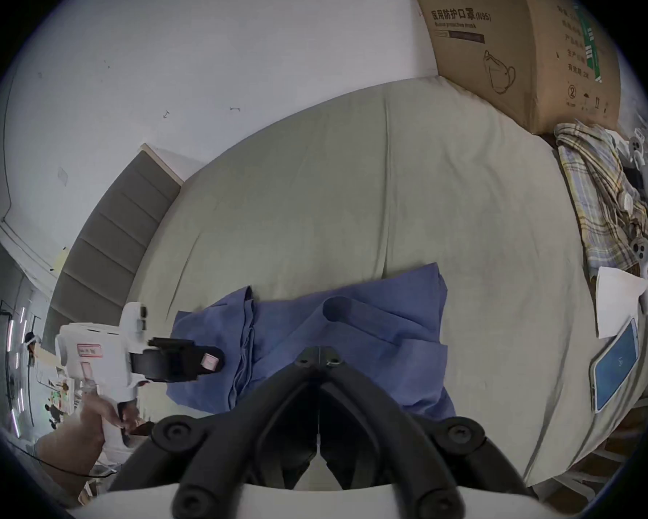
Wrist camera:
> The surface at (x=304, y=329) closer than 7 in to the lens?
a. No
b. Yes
a
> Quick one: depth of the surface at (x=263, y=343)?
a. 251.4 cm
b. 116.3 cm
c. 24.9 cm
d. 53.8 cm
c
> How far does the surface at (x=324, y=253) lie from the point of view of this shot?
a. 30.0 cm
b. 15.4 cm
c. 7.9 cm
a
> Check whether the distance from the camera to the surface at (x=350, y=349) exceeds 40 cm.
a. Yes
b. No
b
